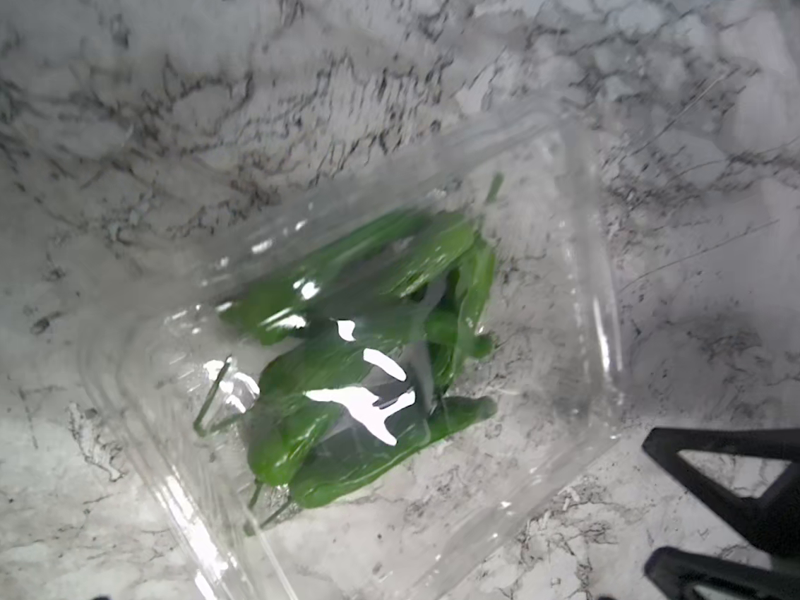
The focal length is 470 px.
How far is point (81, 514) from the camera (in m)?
0.17
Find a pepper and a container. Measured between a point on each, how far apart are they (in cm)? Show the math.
Pepper: at (353, 457), depth ≈ 18.2 cm
Container: at (315, 581), depth ≈ 22.1 cm
Gap in the image plane ≈ 6.4 cm
Depth gap = 22.1 - 18.2 = 3.9 cm
Distance = sqrt(gap in the image plane^2 + depth gap^2) = sqrt(6.4^2 + 3.9^2) = 7.5 cm
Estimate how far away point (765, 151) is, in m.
0.31
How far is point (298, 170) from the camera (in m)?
0.18
